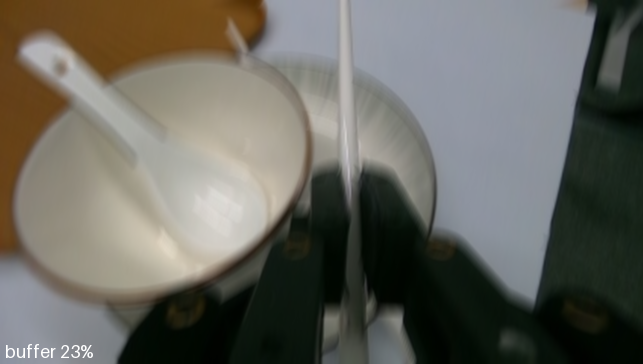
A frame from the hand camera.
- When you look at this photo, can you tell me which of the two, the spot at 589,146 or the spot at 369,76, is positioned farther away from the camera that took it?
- the spot at 589,146
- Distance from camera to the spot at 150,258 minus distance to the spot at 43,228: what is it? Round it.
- 0.03 meters
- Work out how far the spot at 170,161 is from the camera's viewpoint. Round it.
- 0.16 meters
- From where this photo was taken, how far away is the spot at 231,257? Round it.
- 0.15 meters
